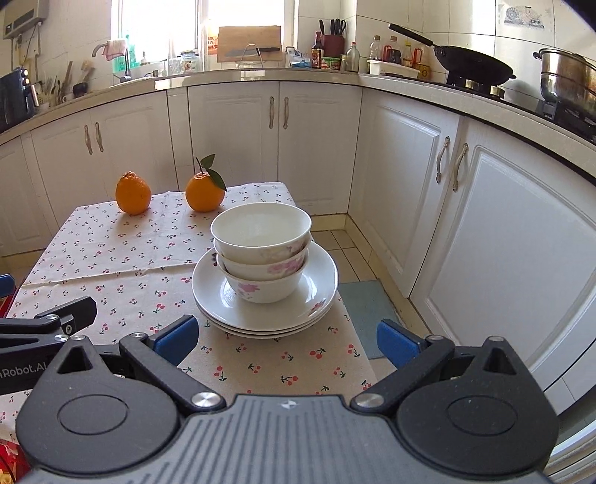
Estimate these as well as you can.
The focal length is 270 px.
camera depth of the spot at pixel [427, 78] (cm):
116.5
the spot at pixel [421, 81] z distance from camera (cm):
65.1
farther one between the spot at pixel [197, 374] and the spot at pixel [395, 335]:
spot at pixel [197, 374]
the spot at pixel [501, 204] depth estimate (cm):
51.4
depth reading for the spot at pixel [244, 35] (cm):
116.7
